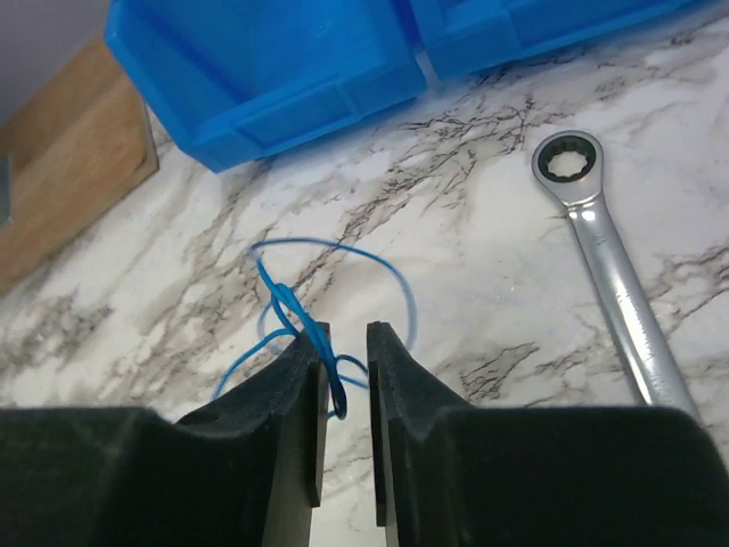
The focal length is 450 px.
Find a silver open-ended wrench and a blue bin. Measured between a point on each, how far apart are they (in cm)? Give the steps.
Silver open-ended wrench: pixel (644, 350), depth ~ 18.4 cm
Blue bin: pixel (246, 80), depth ~ 33.8 cm
Offset in the image plane ~ 27.4 cm
Depth offset = 33.8 - 18.4 = 15.4 cm
Distance = sqrt(offset in the image plane**2 + depth offset**2) = sqrt(27.4**2 + 15.4**2) = 31.4 cm
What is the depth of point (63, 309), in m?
0.373
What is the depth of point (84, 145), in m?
0.411
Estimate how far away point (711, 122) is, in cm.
20.2
